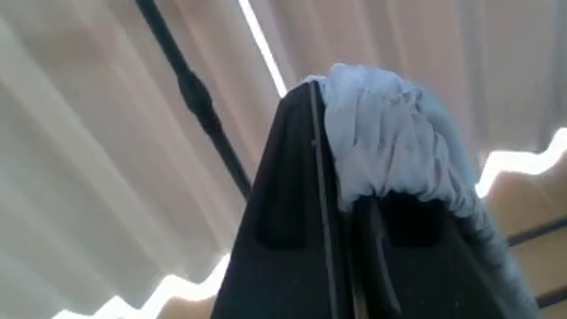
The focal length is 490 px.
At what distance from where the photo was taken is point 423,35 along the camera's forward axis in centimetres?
96.5

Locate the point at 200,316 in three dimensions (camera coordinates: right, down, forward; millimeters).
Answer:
(-221, 413, 1332)

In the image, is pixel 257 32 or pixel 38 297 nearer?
pixel 257 32

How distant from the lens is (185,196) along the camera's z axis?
1159mm

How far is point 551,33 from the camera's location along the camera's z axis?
1.023 meters

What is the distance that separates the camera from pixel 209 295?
137.4 cm

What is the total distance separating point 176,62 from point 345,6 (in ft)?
1.452

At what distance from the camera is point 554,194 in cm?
122.9

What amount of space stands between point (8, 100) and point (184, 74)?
525mm

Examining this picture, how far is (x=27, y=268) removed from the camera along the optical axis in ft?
4.018

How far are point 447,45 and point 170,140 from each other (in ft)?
1.991

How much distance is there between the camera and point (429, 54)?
100.0 cm

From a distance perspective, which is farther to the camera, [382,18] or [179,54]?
[382,18]

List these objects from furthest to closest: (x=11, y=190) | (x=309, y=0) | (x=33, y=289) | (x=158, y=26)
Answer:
(x=33, y=289) → (x=11, y=190) → (x=309, y=0) → (x=158, y=26)

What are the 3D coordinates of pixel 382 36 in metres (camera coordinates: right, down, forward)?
(0.196, -0.246, 0.949)

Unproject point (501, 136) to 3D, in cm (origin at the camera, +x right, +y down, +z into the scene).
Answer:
(55.4, -6.2, 122.5)

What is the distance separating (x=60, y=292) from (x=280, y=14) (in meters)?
0.950

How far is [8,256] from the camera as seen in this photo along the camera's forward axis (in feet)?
3.885

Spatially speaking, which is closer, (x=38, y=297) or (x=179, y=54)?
(x=179, y=54)

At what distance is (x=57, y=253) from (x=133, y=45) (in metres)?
0.612

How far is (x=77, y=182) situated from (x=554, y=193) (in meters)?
1.154

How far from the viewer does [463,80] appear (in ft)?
3.414

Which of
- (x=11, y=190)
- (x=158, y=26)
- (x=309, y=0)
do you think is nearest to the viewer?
(x=158, y=26)
